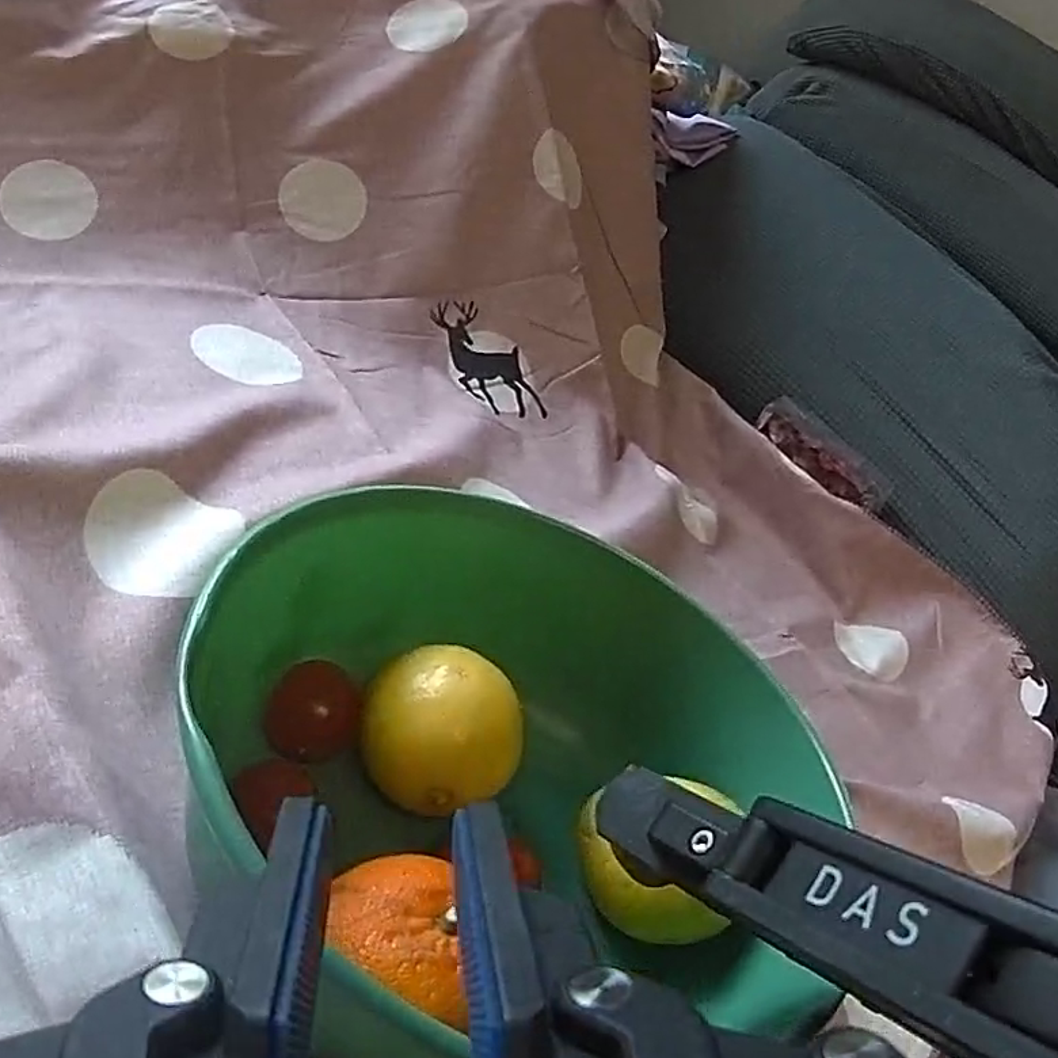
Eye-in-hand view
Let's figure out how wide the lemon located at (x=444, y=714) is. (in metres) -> About 0.050 metres.
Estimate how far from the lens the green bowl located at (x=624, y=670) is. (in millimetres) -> I'd estimate 302 millimetres.
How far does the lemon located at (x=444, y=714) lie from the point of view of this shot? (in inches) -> Its depth is about 9.7 inches.
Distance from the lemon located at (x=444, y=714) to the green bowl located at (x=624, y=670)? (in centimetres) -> They're about 9.0 centimetres apart.
